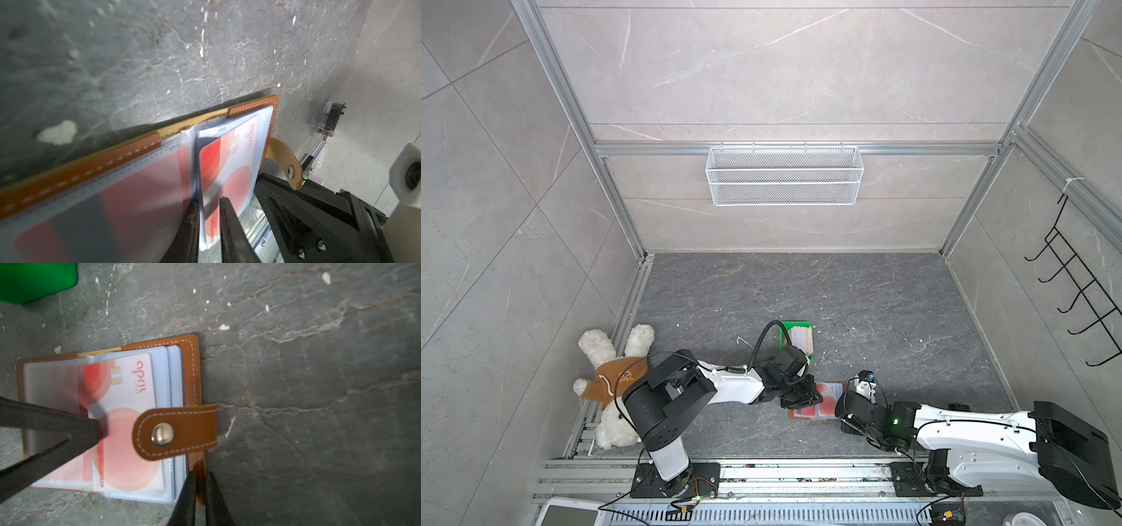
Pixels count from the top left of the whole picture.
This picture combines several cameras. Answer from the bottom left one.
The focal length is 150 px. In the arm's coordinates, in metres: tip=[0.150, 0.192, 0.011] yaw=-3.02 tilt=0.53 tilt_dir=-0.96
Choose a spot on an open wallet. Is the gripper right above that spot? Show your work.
Open wallet: at (191, 372)
Spot straight below the gripper: (199, 479)
Offset right in the image ≈ -0.004 m
Offset up in the image ≈ 0.064 m
Image right, in the arm's axes = (cos(yaw), sin(yaw)) = (cos(-3.02), sin(-3.02)) = (-0.993, -0.121)
Image up, in the arm's axes = (-sin(yaw), cos(yaw)) = (0.121, -0.993)
Move = offset right * image right + offset up * image up = -0.004 * (-0.993, -0.121) + 0.064 * (0.121, -0.993) = (0.012, -0.063) m
Target = tip + move = (0.150, 0.192) + (0.012, -0.063) = (0.162, 0.129) m
Distance to move = sqrt(0.012^2 + (-0.063)^2) = 0.064 m
Lined up (within 0.02 m)? 0.064 >= 0.02, so no
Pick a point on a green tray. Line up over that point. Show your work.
Green tray: at (34, 281)
Spot straight below the gripper: (199, 479)
Offset right in the image ≈ -0.126 m
Offset up in the image ≈ 0.132 m
Image right, in the arm's axes = (cos(yaw), sin(yaw)) = (cos(-3.02), sin(-3.02)) = (-0.993, -0.121)
Image up, in the arm's axes = (-sin(yaw), cos(yaw)) = (0.121, -0.993)
Move = offset right * image right + offset up * image up = -0.126 * (-0.993, -0.121) + 0.132 * (0.121, -0.993) = (0.141, -0.116) m
Target = tip + move = (0.150, 0.192) + (0.141, -0.116) = (0.291, 0.076) m
Distance to move = sqrt(0.141^2 + (-0.116)^2) = 0.183 m
Already lined up (within 0.02 m)? 0.183 >= 0.02, so no
